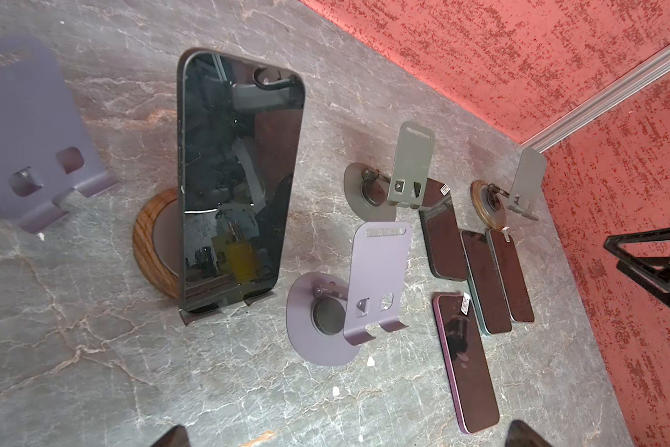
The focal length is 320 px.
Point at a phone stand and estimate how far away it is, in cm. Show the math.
Pixel: (331, 307)
Edges: (290, 289), (401, 296)
Apparent span = √((401 − 290)² + (296 − 289)²) = 111 px
Actual span ≈ 10.0 cm
Distance = focal length × actual span ÷ apparent span = 320 × 10.0 ÷ 111 = 28.8 cm
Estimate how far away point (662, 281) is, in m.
0.328
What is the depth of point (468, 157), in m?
0.603
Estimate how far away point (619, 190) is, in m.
0.701
